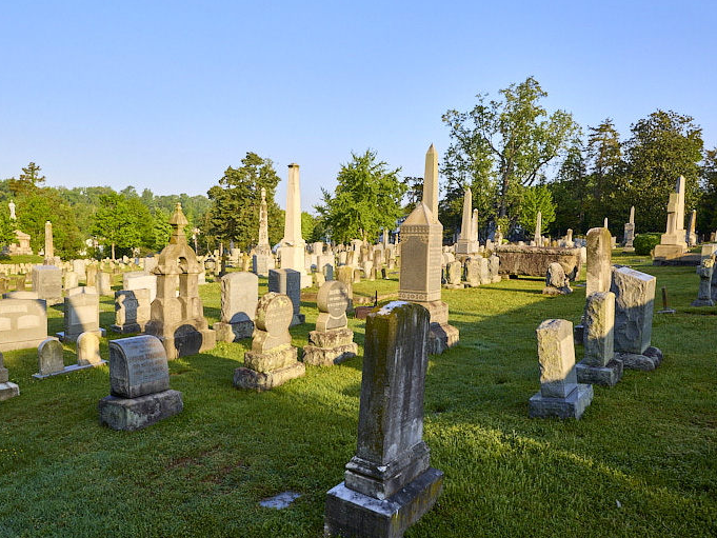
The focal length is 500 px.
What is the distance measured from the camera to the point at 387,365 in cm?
348

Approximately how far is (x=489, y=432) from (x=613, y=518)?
1750 mm

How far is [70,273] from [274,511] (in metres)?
19.0

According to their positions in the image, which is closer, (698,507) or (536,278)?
(698,507)

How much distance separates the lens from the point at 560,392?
230 inches

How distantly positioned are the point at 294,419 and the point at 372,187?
1209 inches

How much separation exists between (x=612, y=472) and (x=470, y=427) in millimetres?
1441

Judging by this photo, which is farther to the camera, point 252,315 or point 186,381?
point 252,315

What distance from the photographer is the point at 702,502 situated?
393 cm

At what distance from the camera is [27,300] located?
9776 millimetres

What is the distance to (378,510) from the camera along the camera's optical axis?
10.8 ft

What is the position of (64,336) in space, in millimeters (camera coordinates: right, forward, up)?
(-6476, 10377, -1480)

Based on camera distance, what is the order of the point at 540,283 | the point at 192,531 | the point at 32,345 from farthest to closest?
the point at 540,283 → the point at 32,345 → the point at 192,531

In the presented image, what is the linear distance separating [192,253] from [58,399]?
428 cm

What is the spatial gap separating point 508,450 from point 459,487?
1020 mm

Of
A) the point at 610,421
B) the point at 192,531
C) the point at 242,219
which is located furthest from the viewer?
the point at 242,219

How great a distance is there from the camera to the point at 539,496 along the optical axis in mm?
4013

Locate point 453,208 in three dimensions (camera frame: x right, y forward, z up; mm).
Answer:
(9567, 53477, 6074)

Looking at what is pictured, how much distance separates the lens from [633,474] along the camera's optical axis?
442 centimetres

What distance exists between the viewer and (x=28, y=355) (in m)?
9.04

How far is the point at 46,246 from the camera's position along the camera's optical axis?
29.6 meters

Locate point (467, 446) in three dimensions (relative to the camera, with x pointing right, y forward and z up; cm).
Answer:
(107, 500, -177)

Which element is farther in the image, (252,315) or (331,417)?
(252,315)
